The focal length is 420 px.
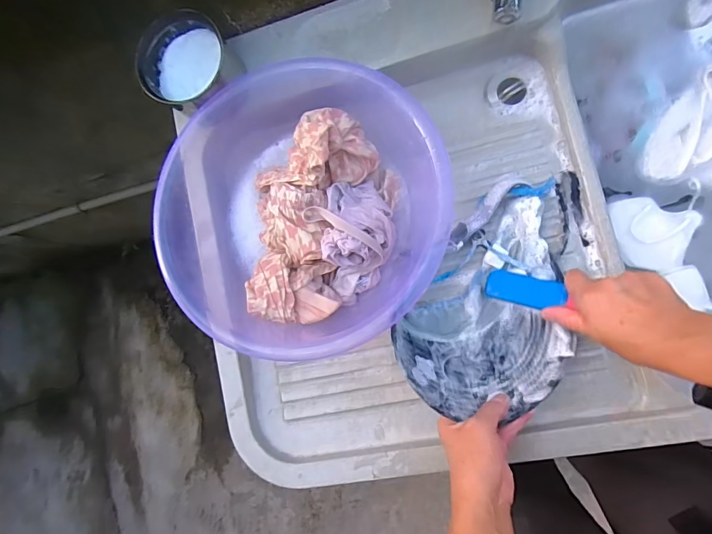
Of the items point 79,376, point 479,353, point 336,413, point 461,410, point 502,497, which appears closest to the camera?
point 502,497

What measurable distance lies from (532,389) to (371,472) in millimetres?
201

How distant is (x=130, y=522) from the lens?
1346 mm

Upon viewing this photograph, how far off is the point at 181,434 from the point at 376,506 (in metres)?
0.655

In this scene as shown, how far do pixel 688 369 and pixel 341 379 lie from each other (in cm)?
33.6

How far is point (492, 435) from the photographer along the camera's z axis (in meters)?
0.384

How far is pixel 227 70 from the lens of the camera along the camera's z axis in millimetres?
511

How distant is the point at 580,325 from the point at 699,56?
1.429ft

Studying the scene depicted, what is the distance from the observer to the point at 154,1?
45.4cm

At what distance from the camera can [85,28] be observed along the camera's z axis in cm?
47.8

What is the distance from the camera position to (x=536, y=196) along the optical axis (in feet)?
1.554

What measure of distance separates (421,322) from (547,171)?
23.5 cm

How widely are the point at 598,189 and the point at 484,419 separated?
0.937 ft

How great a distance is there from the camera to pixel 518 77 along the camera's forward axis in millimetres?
523

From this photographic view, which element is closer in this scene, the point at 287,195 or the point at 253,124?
the point at 287,195

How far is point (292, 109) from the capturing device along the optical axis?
537 mm

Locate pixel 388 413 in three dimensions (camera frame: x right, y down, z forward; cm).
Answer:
(3.9, 17.3, 49.6)

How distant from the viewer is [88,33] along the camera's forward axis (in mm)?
486

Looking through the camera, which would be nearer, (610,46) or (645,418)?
(645,418)

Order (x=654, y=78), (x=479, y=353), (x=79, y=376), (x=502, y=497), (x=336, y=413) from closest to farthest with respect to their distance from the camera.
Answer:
(x=502, y=497) < (x=479, y=353) < (x=336, y=413) < (x=654, y=78) < (x=79, y=376)

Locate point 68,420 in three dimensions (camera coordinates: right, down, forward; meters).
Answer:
(-0.942, 0.503, 1.369)

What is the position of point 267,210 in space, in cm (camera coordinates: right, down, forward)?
(-10.4, -6.6, 48.9)

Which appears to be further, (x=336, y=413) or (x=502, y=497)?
(x=336, y=413)
